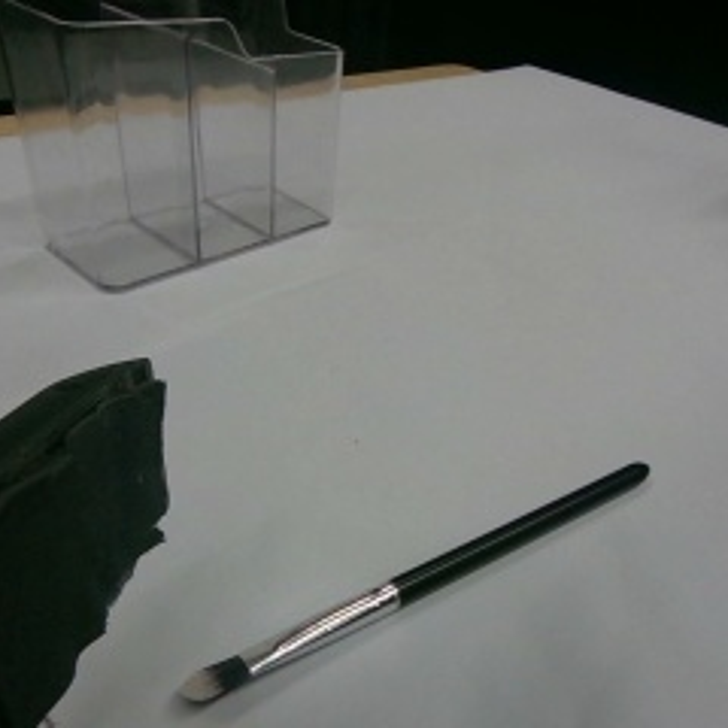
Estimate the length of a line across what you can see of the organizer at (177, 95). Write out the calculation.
Actual span ≈ 13.3 cm
Edges: (25, 145), (335, 145)
Span in the image = 335 - 25 = 310 px
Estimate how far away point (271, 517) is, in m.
0.19
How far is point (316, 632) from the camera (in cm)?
15.9
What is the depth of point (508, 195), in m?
0.42
